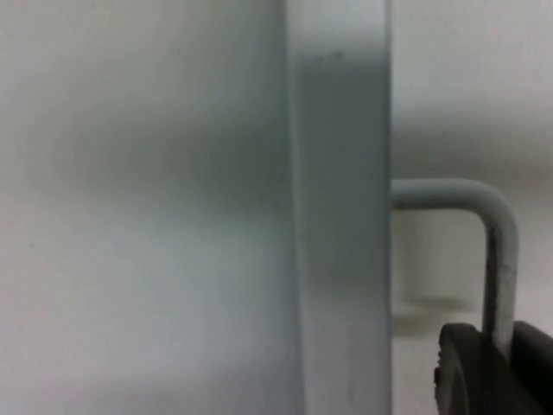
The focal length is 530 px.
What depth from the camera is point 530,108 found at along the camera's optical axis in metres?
0.110

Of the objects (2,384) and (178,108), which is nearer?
(178,108)

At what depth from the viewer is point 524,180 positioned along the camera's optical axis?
0.374 feet

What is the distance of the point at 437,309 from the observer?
0.126 metres

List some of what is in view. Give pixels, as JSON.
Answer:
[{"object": "handle", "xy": [494, 234]}]

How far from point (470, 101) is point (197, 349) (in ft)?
0.293

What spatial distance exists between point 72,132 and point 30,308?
5.1 centimetres

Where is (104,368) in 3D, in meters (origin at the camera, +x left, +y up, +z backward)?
(0.048, -0.041, -0.146)

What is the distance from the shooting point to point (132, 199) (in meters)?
0.131

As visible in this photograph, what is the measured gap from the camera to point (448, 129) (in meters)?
0.114

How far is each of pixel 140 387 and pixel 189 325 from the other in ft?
0.081

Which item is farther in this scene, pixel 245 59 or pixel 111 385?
pixel 111 385

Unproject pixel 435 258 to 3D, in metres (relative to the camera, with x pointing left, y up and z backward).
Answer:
(-0.036, -0.009, -0.123)

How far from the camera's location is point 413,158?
11.7 cm

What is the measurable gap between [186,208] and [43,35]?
0.169 ft

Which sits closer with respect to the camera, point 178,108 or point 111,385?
point 178,108

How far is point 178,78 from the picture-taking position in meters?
0.121

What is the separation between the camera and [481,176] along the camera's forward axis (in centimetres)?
11.5
